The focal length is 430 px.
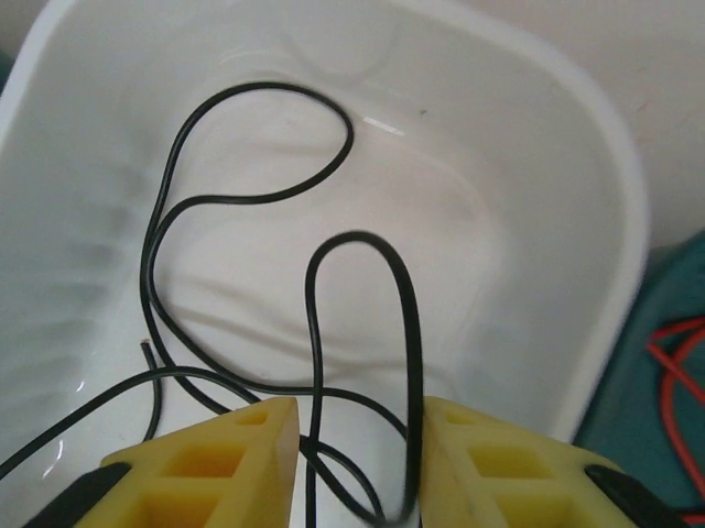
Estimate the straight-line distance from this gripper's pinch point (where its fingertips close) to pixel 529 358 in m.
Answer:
0.06

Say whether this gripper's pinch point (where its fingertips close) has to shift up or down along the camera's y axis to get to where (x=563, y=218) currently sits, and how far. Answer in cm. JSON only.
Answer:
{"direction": "up", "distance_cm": 4.7}

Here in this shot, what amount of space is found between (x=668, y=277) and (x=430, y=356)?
0.292 ft

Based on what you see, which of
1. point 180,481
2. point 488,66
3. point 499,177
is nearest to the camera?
point 180,481

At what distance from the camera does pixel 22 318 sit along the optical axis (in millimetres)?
139

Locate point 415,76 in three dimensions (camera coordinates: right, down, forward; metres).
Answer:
(0.020, -0.057, 0.131)

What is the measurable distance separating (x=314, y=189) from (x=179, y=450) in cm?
11.3

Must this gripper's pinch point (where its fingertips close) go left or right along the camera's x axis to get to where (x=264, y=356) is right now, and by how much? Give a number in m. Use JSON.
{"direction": "left", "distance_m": 0.034}

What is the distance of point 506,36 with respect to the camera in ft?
0.34

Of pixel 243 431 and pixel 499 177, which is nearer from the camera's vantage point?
pixel 243 431

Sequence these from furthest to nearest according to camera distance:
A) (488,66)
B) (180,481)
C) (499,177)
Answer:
(499,177) → (488,66) → (180,481)

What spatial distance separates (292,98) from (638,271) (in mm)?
126

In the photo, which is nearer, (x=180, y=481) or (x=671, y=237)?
(x=180, y=481)

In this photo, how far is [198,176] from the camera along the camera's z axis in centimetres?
16.7

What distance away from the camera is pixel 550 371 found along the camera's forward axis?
4.38 inches

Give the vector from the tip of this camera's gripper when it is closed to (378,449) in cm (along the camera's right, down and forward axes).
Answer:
(0.9, 3.7, 7.0)

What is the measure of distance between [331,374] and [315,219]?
0.196 ft

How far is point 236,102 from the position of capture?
16.3 cm

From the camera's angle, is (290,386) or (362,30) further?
(290,386)

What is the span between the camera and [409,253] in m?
0.16

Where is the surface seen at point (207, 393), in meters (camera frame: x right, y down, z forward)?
(-0.056, 0.051, 0.169)

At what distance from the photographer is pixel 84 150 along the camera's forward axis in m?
0.13

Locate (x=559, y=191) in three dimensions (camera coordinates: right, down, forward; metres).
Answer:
(0.060, -0.021, 0.124)

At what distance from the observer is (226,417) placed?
0.08 metres

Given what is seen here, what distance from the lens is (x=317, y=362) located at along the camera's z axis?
0.538 ft

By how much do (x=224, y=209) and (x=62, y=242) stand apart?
2.16 inches

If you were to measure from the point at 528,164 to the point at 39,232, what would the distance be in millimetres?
151
